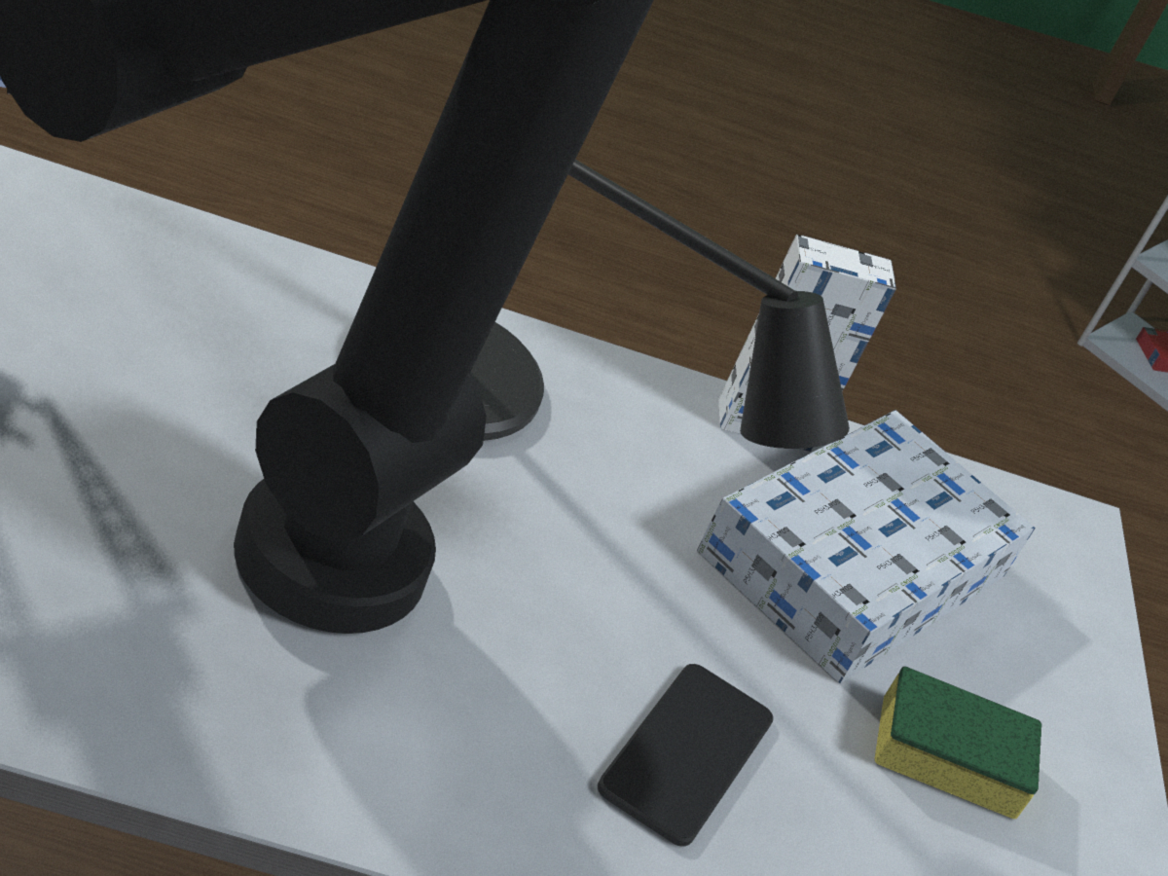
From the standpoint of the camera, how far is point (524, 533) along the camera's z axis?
1426 millimetres

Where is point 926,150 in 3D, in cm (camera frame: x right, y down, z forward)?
(66.1, -55.6, 374.9)

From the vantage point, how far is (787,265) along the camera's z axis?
151.2 centimetres

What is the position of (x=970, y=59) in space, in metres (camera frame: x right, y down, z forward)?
(0.820, -0.801, 4.109)

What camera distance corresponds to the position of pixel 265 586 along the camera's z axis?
4.212 ft

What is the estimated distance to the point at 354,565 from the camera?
4.239 ft

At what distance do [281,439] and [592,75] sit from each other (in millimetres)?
341

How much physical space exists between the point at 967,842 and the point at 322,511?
1.637 feet

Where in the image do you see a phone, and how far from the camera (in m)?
(685,754), 1.303 m

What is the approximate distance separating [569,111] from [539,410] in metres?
0.52

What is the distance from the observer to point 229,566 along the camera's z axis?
1311 mm

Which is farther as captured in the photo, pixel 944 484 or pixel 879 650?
pixel 944 484

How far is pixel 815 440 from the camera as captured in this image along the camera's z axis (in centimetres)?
125.9

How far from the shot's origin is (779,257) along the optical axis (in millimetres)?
3302

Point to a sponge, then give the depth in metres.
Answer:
[960, 743], 1.353 metres

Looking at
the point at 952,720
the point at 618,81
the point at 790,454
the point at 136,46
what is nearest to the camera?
the point at 136,46

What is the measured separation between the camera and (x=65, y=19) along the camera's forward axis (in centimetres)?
105.6

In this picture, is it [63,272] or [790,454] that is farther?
[790,454]

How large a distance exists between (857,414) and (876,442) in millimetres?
1504
